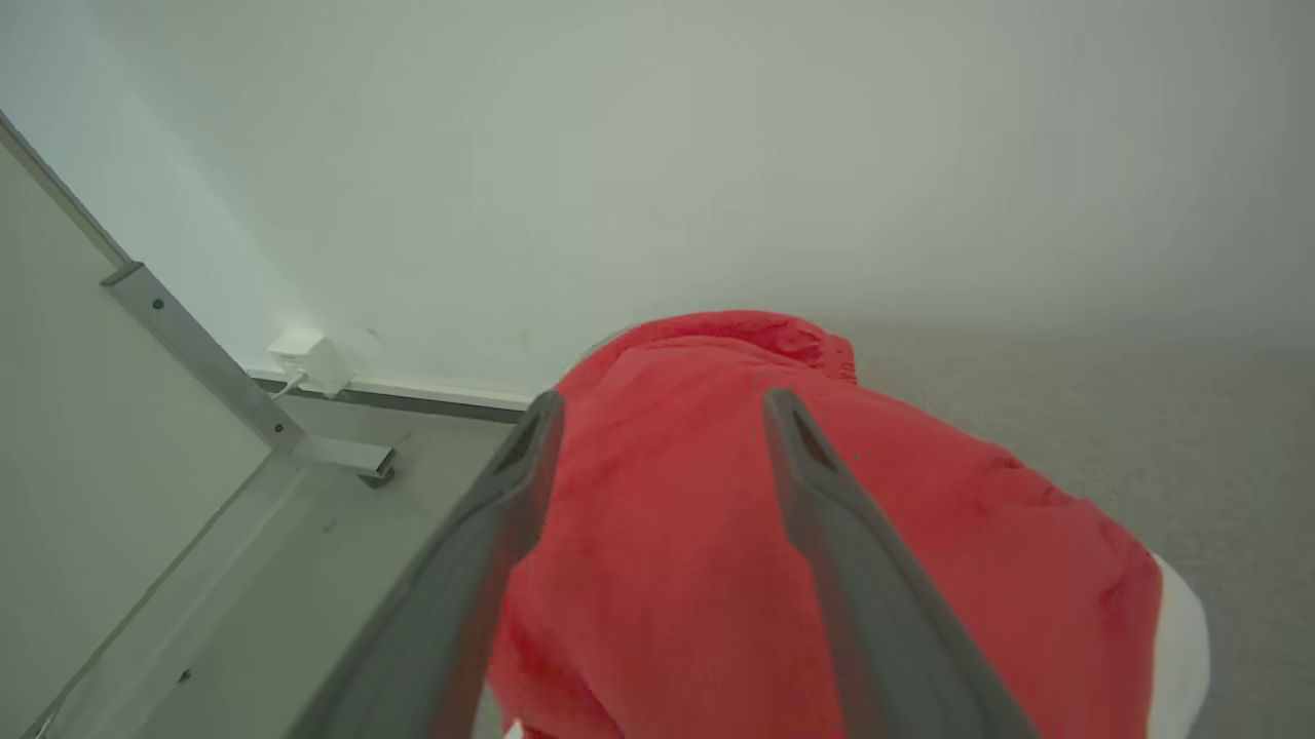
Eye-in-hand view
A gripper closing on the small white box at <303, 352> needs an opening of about 12 centimetres.
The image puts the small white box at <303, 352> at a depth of 73 centimetres.
